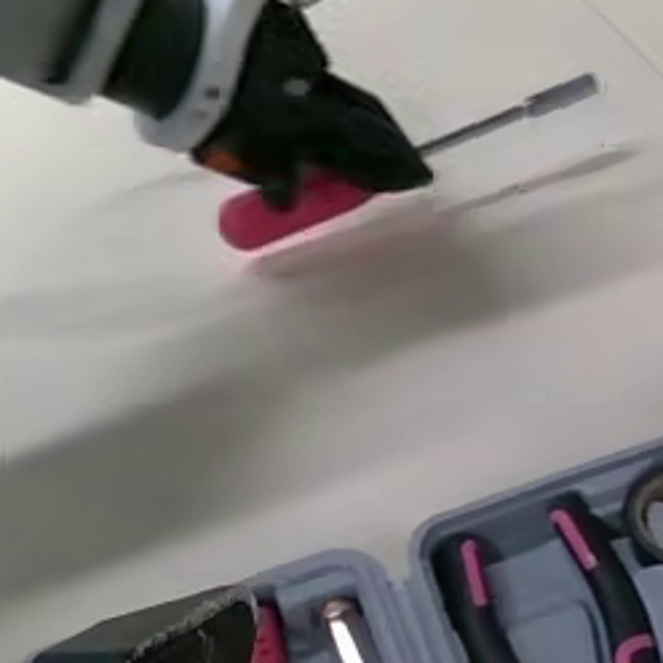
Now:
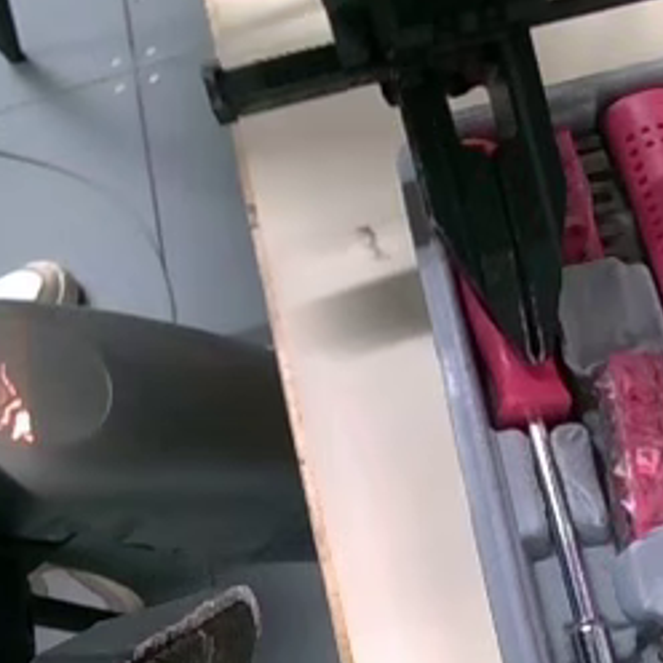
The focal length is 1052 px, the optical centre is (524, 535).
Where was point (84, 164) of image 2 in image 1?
out of view
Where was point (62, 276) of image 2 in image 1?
out of view
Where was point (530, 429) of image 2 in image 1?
out of view
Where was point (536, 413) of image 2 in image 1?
out of view
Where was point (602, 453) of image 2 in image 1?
out of view
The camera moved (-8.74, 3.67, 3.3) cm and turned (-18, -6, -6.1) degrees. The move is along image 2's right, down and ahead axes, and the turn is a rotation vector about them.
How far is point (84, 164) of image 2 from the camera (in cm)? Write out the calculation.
Same point in image 1: out of view, so can't triangulate
Depth ≈ 121.8 cm
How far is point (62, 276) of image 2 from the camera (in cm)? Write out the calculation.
Same point in image 1: out of view, so can't triangulate
Depth ≈ 115.4 cm
